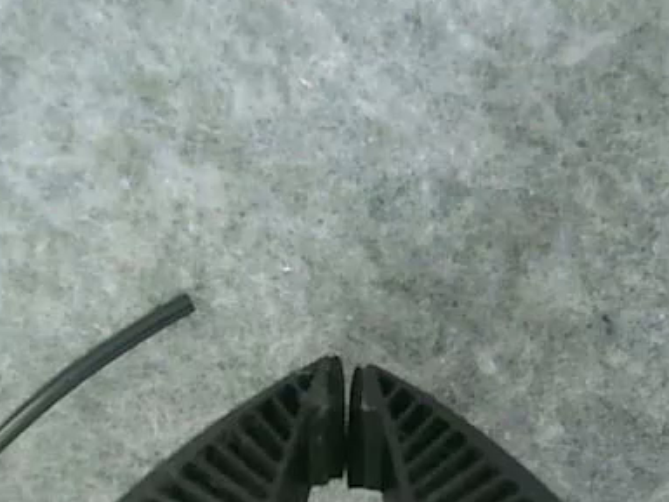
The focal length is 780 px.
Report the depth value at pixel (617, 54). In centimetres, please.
Somewhere near 14.0 centimetres.
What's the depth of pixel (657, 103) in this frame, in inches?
Pixel (657, 103) sits about 5.6 inches away.
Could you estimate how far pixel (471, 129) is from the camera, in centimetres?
That's 14.0 centimetres.
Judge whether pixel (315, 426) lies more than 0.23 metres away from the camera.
No
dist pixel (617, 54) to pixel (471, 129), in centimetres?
Around 3.1 centimetres, point to point.
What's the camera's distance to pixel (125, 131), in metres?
About 0.138 metres from the camera.
